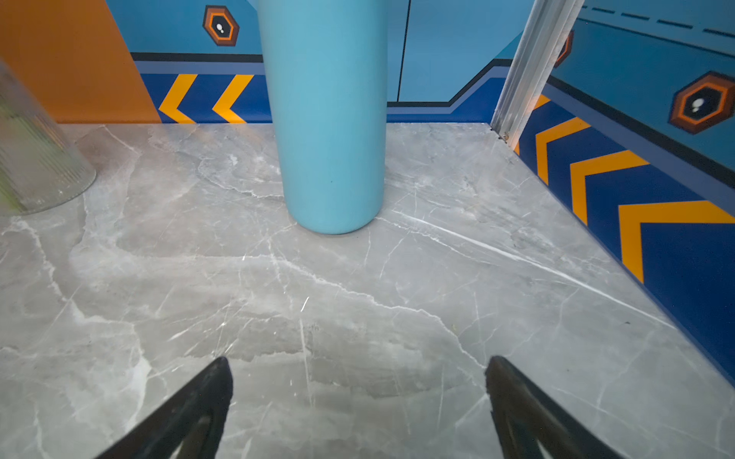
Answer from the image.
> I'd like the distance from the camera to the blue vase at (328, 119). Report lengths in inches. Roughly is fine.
7 in
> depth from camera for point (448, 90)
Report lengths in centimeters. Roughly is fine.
44 cm
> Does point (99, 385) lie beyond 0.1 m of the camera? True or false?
true
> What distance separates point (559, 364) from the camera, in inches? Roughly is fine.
7 in
